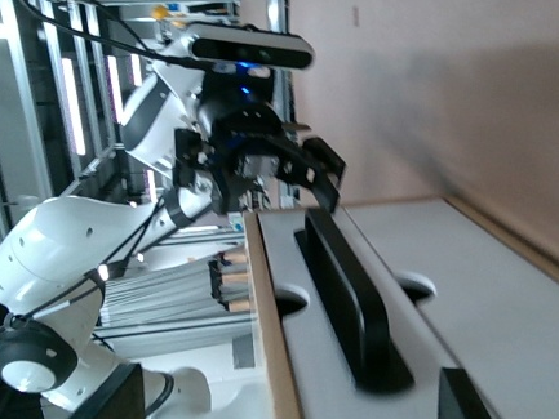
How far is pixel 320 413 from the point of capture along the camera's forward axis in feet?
0.688

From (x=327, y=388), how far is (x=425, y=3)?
422 millimetres

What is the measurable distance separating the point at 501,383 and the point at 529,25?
0.246 meters

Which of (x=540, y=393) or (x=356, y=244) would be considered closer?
(x=540, y=393)

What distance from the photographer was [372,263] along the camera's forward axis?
13.33 inches

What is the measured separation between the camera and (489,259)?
332mm

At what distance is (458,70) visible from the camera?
43.7 cm

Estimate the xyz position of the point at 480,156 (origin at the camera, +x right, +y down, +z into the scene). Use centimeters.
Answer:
(17.3, -4.6, 41.4)

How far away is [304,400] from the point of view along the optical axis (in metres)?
0.218

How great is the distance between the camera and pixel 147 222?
60.5 centimetres

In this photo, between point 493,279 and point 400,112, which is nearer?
point 493,279

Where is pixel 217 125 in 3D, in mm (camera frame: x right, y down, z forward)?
(-55, -76, 454)

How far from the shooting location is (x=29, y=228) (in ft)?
2.099

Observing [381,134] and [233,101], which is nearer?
[233,101]

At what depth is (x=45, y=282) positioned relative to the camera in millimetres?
652

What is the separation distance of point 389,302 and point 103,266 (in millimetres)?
504

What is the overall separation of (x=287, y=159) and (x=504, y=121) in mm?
186

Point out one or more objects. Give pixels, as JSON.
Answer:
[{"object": "handle", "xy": [351, 295]}]
